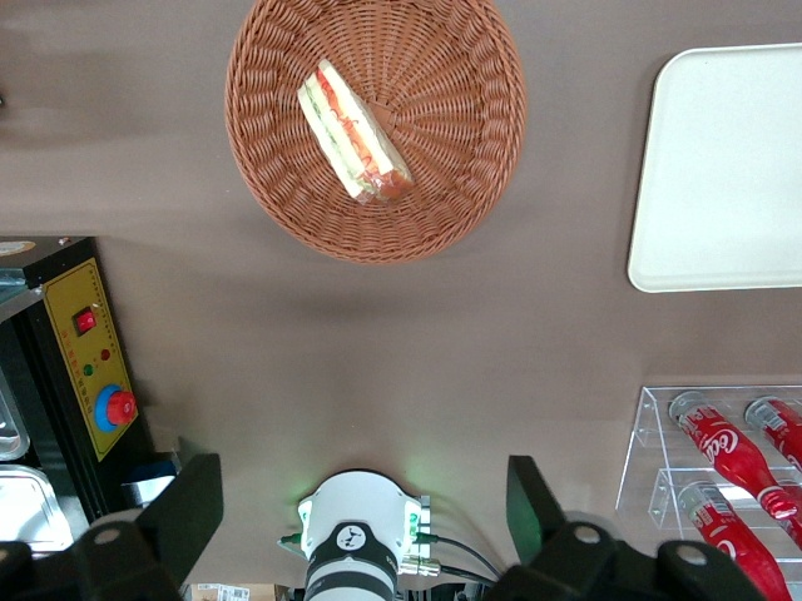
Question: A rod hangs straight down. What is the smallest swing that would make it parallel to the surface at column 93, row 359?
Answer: 0 deg.

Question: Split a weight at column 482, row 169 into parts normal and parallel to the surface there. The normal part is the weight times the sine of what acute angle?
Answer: 32 deg.

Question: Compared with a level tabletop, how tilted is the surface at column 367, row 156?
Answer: 38 deg.

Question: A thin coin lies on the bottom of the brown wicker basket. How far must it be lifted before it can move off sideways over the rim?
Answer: 0.044 m.

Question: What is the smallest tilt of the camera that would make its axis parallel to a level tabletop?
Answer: 66 deg.

